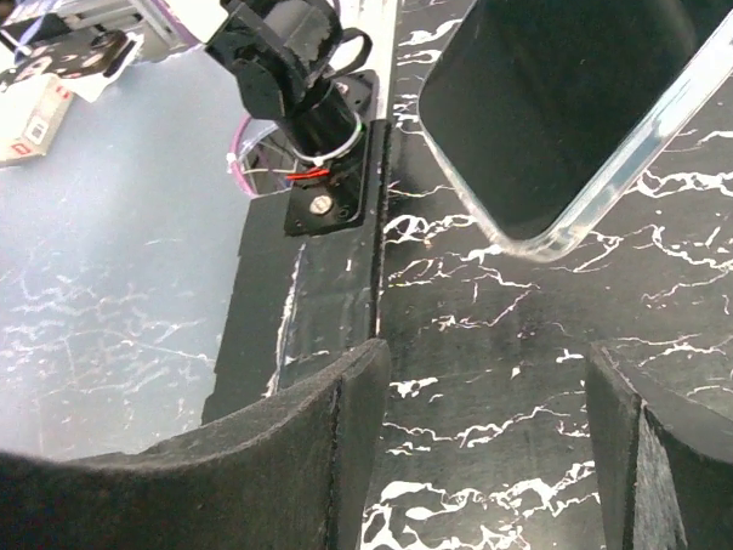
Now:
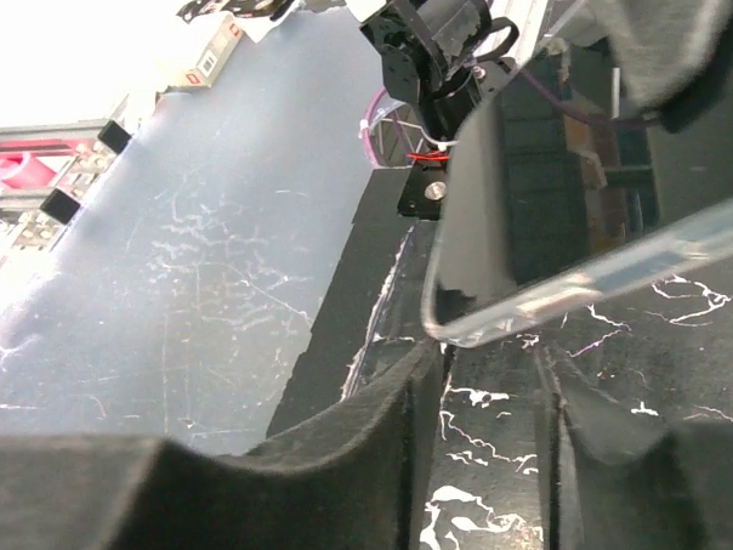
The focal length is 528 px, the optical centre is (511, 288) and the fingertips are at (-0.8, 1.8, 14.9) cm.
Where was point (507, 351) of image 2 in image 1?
[426, 337]
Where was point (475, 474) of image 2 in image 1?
[419, 462]
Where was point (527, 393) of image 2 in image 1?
[454, 371]
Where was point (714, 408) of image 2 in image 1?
[631, 337]
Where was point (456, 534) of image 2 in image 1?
[414, 526]
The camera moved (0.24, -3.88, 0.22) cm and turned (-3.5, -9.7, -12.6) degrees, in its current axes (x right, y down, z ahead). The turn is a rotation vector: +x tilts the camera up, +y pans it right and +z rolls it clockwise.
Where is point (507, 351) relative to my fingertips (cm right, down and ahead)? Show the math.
Same point in image 1: (426, 337)
Lens distortion: small
Without the rotation = (426, 337) rotated by (3.5, 9.7, 12.6) degrees = (511, 295)
Disparity in y = 295 − 351 = -56 px
Pixels from centre = 295 − 288 = 7 px
Depth = (focal length × move down − pixels from centre × move ahead) / disparity = (528 × (-3.88) − 7 × 0.22) / (-56) = (-2048.64 − 1.54) / (-56) = -2050.18 / (-56) = 36.6 cm
Right of the camera = (x − centre x) × depth / focal length = (507 − 511) × 36.6 / 528 = -0.3 cm
Down from the camera = (y − centre y) × depth / focal length = (351 − 288) × 36.6 / 528 = 4.4 cm
From the fingertips = (right, down, depth) − fingertips = (-0.3, 4.4, 36.6) − (-0.8, 1.8, 14.9) = (0.5, 2.6, 21.7) cm
If I closed now, would that point be between the fingertips? no
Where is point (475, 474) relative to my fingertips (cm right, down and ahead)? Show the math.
Same point in image 1: (419, 462)
Lens distortion: small
Without the rotation = (419, 462) rotated by (3.5, 9.7, 12.6) degrees = (479, 410)
Disparity in y = 410 − 474 = -64 px
Pixels from centre = 410 − 288 = 122 px
Depth = (focal length × move down − pixels from centre × move ahead) / disparity = (528 × (-3.88) − 122 × 0.22) / (-64) = (-2048.64 − 26.84) / (-64) = -2075.48 / (-64) = 32.4 cm
Right of the camera = (x − centre x) × depth / focal length = (475 − 511) × 32.4 / 528 = -2.2 cm
Down from the camera = (y − centre y) × depth / focal length = (474 − 288) × 32.4 / 528 = 11.4 cm
From the fingertips = (right, down, depth) − fingertips = (-2.2, 11.4, 32.4) − (-0.8, 1.8, 14.9) = (-1.4, 9.6, 17.5) cm
If I closed now, would that point be between the fingertips? no
